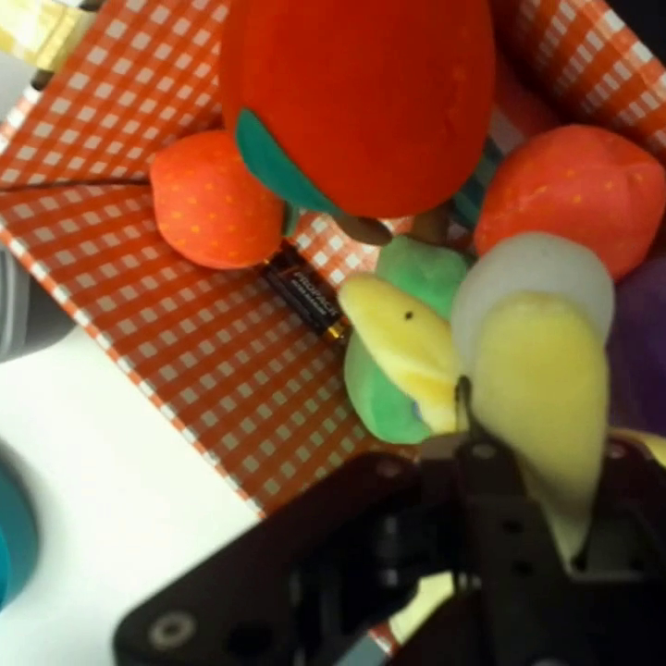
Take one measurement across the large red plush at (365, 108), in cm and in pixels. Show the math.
Actual span ≈ 7.2 cm
Edges: (224, 108), (490, 108)
Span in pixels = 490 - 224 = 266 px
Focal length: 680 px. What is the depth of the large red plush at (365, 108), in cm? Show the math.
Depth = focal length · actual span / span in pixels = 680 · 7.2 / 266 = 18.4 cm
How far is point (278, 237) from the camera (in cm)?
27.3
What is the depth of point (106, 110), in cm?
23.1
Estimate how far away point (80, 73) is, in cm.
20.7
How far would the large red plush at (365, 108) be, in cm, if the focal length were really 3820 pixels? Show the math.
Depth = focal length · actual span / span in pixels = 3820 · 7.2 / 266 = 103.4 cm
